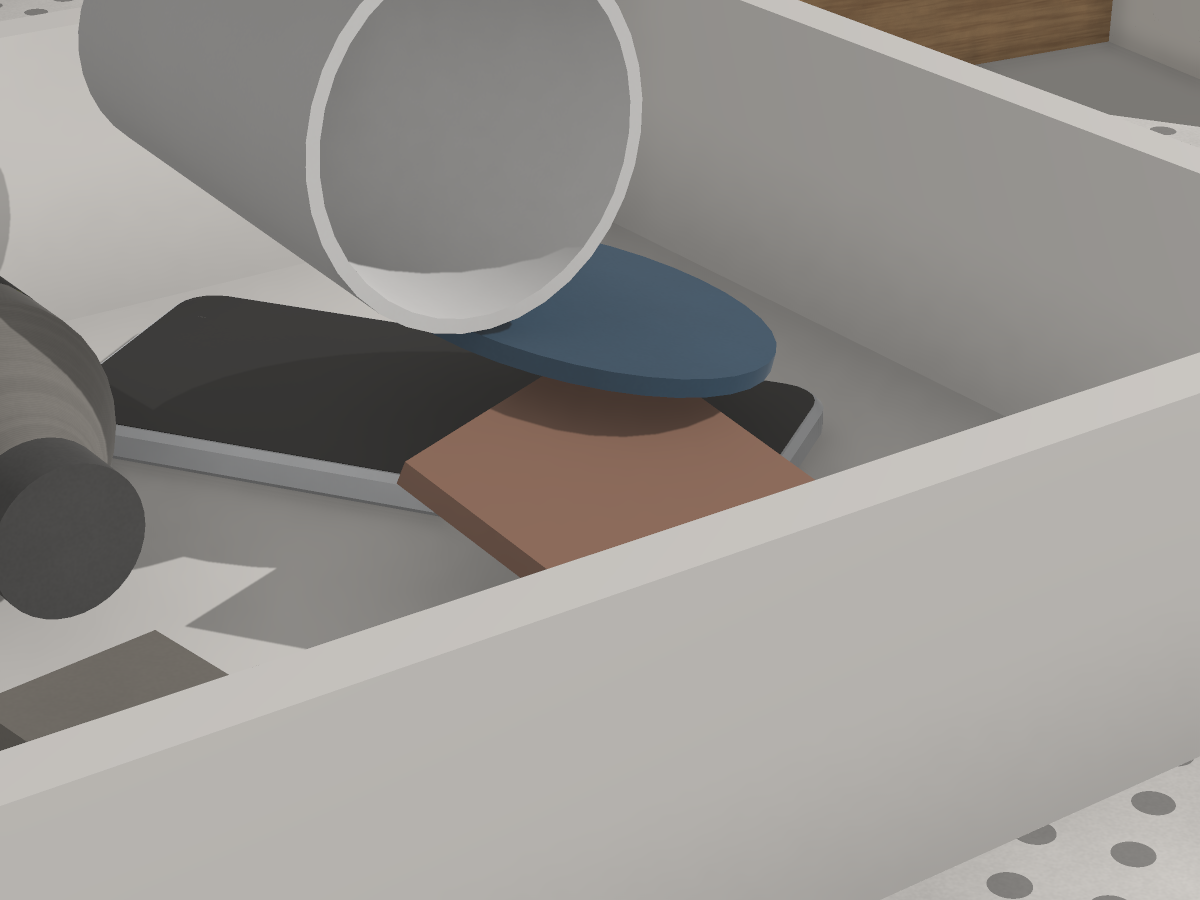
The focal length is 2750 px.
Input: How far away does the point at x=249, y=560 sit from the point where this was shot (millimetres)? Return JSON.
Output: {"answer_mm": 551}
Input: How far away does the point at x=1190, y=627 sit from the point where this was shot (millimetres)? Return JSON.
Output: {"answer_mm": 479}
Input: How far away does the point at x=203, y=363 sit from the point where this was shot (millimetres)? Return JSON.
Output: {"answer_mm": 617}
Input: How far away does the point at x=962, y=368 sit from the point where this was shot (millimetres)? Return JSON.
Output: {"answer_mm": 626}
